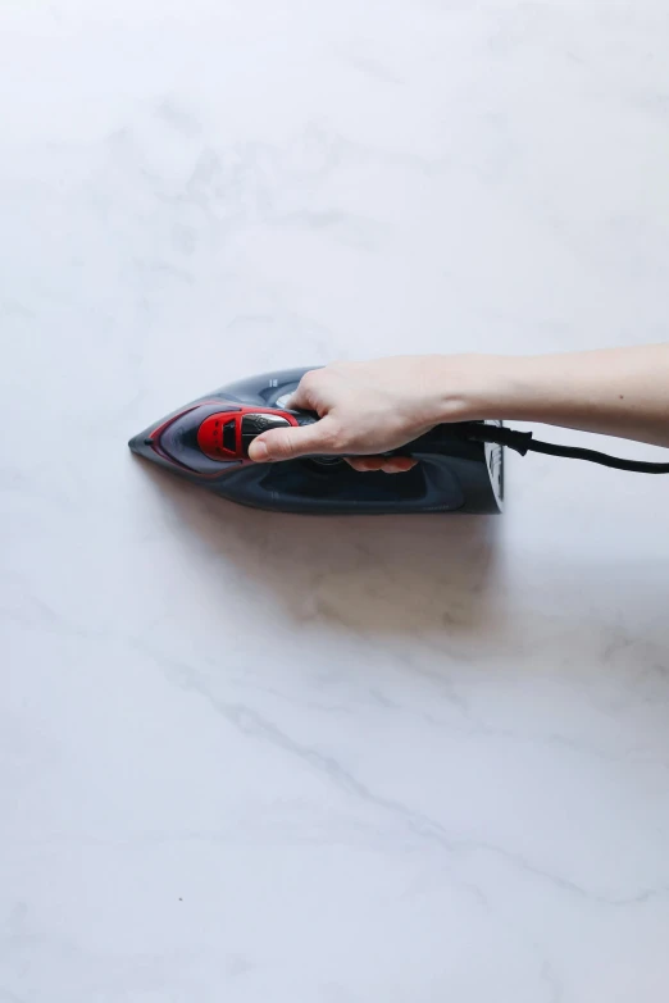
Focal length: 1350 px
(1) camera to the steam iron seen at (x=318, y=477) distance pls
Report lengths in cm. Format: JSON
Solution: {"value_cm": 105.7}
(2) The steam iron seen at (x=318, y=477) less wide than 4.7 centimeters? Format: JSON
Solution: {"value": false}
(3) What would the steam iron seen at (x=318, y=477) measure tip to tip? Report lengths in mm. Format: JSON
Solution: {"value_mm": 285}
